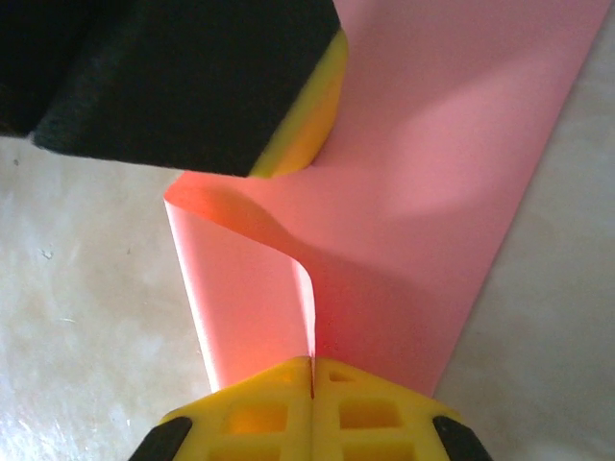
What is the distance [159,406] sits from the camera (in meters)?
0.122

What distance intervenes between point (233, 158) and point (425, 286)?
5.6cm

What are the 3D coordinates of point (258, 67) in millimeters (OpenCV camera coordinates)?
(-9, -30, 67)

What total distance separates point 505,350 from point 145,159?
86 mm

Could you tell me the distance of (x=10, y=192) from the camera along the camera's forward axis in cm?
17.8

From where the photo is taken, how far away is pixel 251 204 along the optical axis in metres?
0.117

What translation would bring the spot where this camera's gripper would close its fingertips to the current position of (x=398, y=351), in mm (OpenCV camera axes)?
(22, -6, 2)

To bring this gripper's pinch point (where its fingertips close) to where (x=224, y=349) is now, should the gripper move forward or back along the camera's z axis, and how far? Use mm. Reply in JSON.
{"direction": "forward", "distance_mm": 21}

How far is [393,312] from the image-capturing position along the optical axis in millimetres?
97

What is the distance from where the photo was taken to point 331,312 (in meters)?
0.103

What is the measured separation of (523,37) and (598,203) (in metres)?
0.045

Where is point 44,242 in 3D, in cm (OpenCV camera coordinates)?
(-11.3, 0.3, 16.1)

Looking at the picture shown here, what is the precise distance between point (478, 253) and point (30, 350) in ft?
0.565

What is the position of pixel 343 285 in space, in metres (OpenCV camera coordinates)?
(0.010, 0.014, 0.103)

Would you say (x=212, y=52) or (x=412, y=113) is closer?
(x=212, y=52)

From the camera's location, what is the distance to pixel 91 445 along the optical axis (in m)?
0.131

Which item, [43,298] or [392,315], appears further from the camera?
[43,298]

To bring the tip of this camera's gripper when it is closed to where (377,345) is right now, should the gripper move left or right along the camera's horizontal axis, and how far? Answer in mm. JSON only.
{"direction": "right", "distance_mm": 17}

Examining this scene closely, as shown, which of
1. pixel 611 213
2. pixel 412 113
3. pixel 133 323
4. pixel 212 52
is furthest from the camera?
pixel 133 323

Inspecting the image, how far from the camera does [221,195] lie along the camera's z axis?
122 mm

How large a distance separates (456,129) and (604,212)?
0.038 metres

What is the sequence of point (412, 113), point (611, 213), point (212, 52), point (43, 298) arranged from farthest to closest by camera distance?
point (43, 298) → point (412, 113) → point (611, 213) → point (212, 52)

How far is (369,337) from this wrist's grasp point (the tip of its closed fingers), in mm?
18

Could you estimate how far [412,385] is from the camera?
9.3cm

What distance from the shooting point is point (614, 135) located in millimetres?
84

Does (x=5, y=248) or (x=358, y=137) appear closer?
(x=358, y=137)

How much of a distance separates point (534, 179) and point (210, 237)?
0.092m
